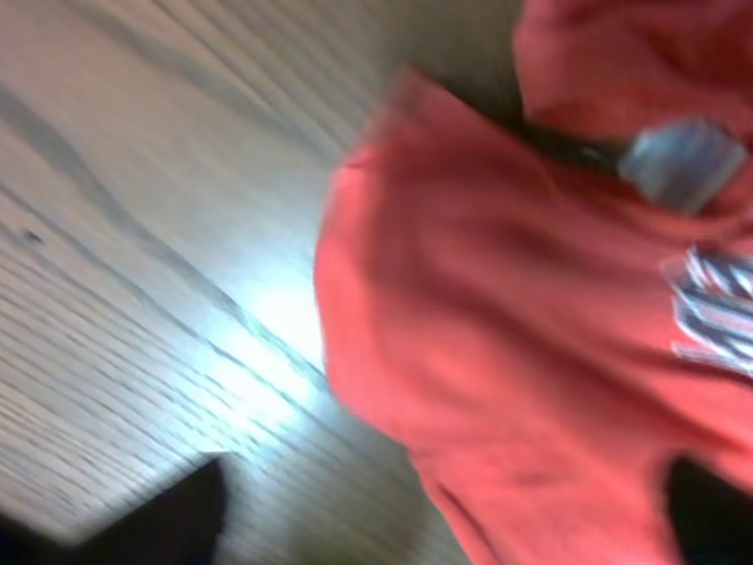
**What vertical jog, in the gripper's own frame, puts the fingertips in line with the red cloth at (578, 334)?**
Down by 35 mm

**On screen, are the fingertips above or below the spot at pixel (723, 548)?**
Above

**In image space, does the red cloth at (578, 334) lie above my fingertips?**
Yes

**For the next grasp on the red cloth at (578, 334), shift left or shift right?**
Right

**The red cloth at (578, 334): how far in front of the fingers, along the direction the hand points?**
About 111 mm

